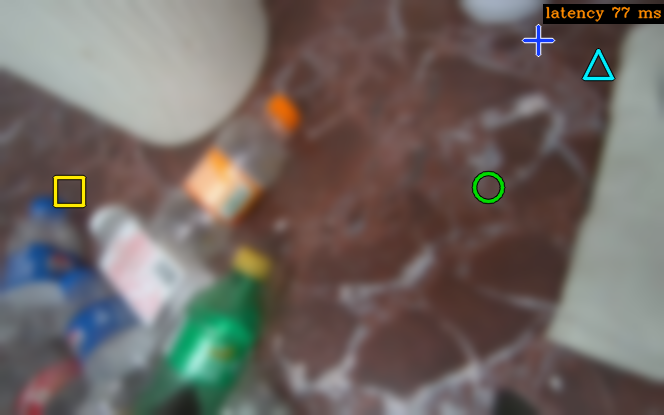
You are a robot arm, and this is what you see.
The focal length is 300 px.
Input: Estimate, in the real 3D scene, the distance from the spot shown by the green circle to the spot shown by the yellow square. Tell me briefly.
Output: My estimate is 50.3cm.
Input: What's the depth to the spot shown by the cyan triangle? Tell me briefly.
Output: Depth: 24.1cm.
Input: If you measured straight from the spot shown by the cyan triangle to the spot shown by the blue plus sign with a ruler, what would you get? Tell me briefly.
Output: The distance is about 4.9cm.
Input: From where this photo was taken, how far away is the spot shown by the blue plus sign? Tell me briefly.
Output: I'd estimate 26.3cm.
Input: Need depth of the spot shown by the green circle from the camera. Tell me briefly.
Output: It's roughly 24.0cm from the lens.
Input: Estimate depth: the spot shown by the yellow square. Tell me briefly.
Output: It's about 41.0cm away.
